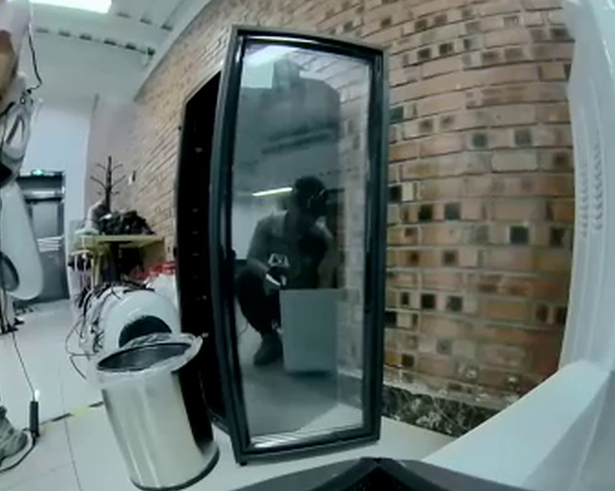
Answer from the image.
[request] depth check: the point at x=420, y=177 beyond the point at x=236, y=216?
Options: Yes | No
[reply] Yes
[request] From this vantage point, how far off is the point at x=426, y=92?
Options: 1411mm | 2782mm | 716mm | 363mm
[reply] 716mm
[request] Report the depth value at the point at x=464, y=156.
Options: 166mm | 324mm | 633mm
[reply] 633mm
